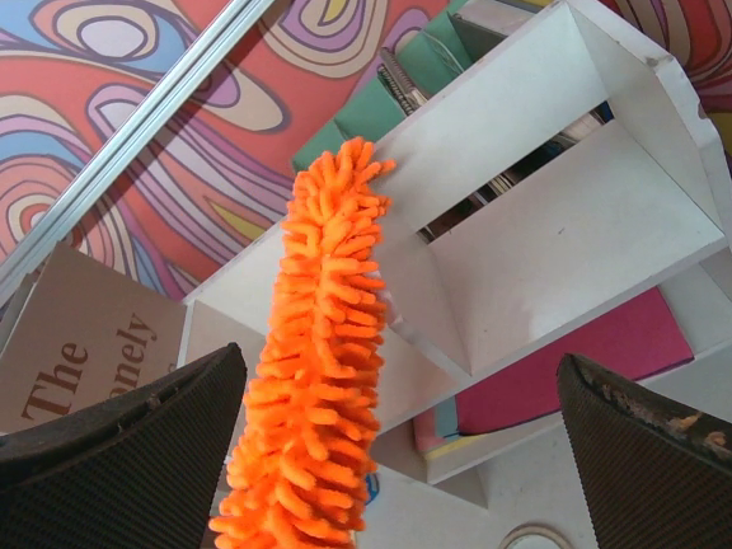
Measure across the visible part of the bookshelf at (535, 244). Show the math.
Physical span: about 19.4 cm
Endpoints: (391, 306), (724, 164)
Span in pixels = sqrt((724 - 391)^2 + (306 - 164)^2) = 362 px
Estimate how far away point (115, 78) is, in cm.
56.7
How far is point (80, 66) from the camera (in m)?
0.550
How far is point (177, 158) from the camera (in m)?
0.649
